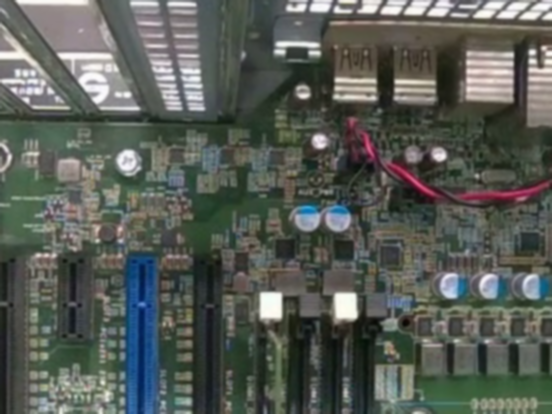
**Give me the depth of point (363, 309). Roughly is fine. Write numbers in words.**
Nineteen centimetres

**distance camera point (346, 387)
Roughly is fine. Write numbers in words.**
Twenty centimetres

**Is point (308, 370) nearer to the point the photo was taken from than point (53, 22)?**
No

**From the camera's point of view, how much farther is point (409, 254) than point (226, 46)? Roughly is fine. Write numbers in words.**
Seven centimetres

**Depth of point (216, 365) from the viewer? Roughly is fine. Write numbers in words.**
Twenty centimetres

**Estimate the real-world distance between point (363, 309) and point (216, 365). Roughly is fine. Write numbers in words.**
Five centimetres

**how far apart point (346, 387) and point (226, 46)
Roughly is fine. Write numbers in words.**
Twelve centimetres

